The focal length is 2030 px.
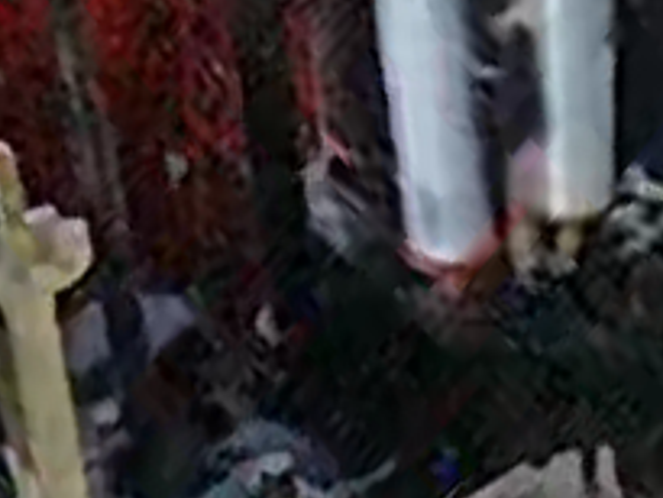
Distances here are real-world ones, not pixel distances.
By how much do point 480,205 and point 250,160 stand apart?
0.13 metres

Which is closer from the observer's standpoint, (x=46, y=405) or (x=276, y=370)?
(x=46, y=405)

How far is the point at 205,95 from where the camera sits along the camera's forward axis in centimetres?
89.2

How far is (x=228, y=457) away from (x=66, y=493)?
0.23 m

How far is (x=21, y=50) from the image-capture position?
0.68 meters

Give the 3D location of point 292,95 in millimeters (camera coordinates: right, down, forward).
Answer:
(-16, -66, 885)

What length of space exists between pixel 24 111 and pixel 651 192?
286 mm

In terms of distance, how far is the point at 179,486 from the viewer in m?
0.84

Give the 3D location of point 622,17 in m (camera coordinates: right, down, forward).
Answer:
(0.117, -0.093, 0.813)

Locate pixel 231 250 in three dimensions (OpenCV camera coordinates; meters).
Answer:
(-0.044, 0.001, 0.916)

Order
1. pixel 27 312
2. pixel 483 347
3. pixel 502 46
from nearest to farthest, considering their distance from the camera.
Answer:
pixel 27 312
pixel 502 46
pixel 483 347

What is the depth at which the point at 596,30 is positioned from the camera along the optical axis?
81.2 cm

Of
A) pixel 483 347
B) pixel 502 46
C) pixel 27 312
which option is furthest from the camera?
pixel 483 347

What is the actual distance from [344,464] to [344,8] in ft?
0.70

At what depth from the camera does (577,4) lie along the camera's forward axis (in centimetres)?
80.0

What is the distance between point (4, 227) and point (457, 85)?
25.7cm

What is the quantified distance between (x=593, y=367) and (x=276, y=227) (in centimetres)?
15.5

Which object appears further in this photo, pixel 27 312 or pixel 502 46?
pixel 502 46

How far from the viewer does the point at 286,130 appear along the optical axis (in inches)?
35.10

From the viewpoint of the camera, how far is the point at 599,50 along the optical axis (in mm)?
817

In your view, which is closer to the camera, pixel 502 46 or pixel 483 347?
pixel 502 46

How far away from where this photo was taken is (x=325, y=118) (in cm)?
88.6

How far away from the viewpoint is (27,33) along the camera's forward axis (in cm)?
67.4
